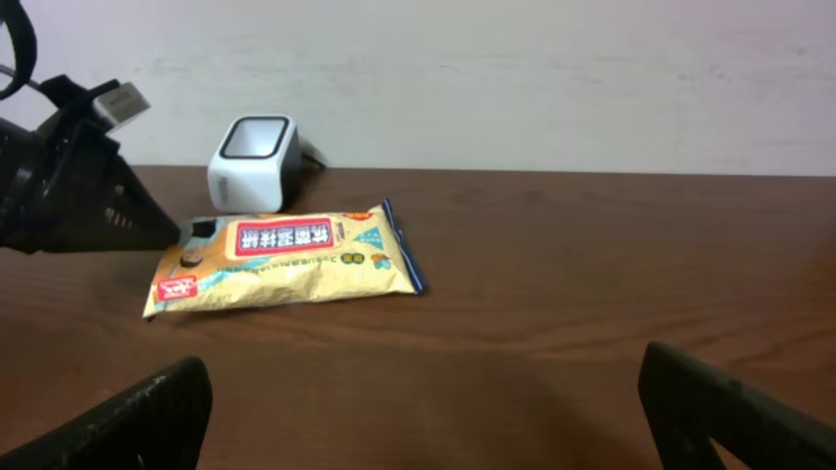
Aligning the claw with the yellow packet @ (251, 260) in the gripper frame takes 13.8 cm to the left and 9.6 cm down.
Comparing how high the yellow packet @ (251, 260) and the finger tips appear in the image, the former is higher.
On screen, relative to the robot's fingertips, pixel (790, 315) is higher.
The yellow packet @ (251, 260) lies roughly 29.3 cm from the fingertips.
